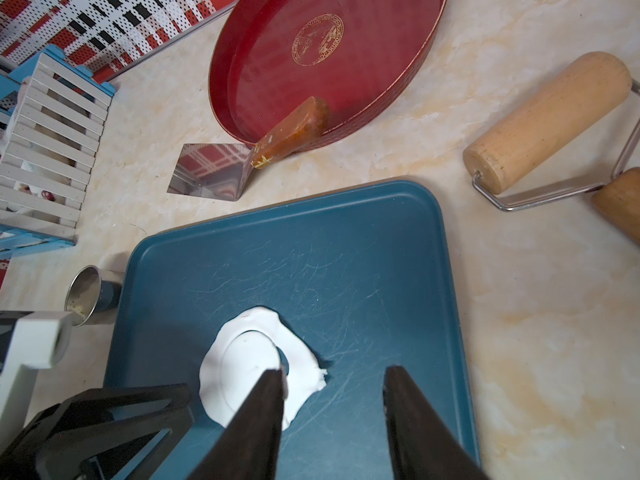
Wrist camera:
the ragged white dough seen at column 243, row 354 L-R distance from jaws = 8.0 centimeters left
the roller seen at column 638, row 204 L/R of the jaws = right
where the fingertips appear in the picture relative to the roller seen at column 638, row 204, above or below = below
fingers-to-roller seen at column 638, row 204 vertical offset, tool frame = 3.6 centimeters up
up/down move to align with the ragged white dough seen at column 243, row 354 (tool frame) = 11.0 centimeters down
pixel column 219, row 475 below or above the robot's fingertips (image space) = below
